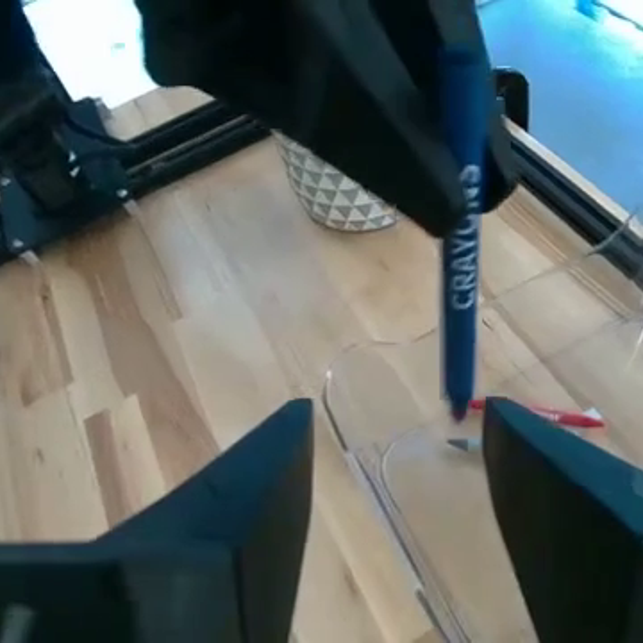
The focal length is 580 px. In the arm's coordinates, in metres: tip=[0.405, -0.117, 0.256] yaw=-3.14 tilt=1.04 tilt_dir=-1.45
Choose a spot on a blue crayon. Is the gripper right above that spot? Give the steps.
Blue crayon: at (459, 268)
Spot straight below the gripper: below the image
Gap right in the image ≈ 0.014 m
Gap up in the image ≈ 0.042 m
Image right, in the arm's axes = (cos(yaw), sin(yaw)) = (cos(-3.14), sin(-3.14)) = (-1.000, -0.002)
Image up, in the arm's axes = (-sin(yaw), cos(yaw)) = (0.002, -1.000)
Move = gap right * image right + gap up * image up = 0.014 * (-1.000, -0.002) + 0.042 * (0.002, -1.000) = (-0.014, -0.042) m
Goal = tip + move = (0.405, -0.117) + (-0.014, -0.042) = (0.391, -0.159) m
Distance to move = sqrt((-0.014)^2 + (-0.042)^2) = 0.044 m
Lined up (within 0.02 m)? 0.044 >= 0.02, so no
